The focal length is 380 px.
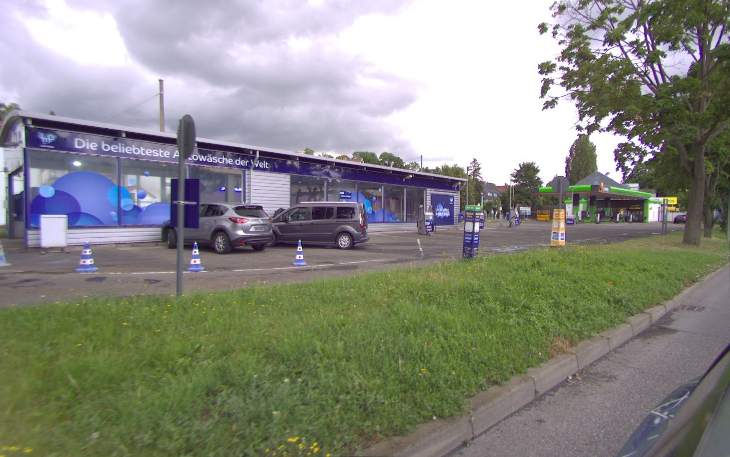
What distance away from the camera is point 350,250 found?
13.7m

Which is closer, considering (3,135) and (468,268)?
(468,268)

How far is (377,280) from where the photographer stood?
21.8ft

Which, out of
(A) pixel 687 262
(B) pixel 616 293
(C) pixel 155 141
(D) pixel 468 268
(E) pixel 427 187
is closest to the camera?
(B) pixel 616 293

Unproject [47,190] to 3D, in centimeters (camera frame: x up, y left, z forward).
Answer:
(103, 1004, 1212)

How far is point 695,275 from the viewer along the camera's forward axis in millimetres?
9179

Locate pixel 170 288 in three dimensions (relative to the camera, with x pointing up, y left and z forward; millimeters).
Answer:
(-1106, 3389, 6743)

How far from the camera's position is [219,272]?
27.9 ft

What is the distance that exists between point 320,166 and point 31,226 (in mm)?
12256

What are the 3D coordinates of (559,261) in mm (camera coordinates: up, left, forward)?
(-776, -4258, 8077)

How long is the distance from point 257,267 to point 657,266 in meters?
9.42

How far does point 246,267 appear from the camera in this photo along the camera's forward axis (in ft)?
30.5

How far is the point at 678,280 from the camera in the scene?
27.2 ft

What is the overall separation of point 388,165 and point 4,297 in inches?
774

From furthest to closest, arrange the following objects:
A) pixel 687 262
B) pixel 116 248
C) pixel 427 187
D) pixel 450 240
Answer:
pixel 427 187 → pixel 450 240 → pixel 116 248 → pixel 687 262

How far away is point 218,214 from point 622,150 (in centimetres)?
2396

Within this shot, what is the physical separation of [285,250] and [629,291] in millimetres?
9918

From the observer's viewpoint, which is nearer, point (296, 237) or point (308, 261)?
point (308, 261)

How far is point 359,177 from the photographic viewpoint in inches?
894

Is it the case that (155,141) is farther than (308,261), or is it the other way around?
(155,141)

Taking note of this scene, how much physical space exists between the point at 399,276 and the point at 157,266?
612 centimetres

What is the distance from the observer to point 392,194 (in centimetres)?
2821

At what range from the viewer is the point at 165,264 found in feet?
31.5
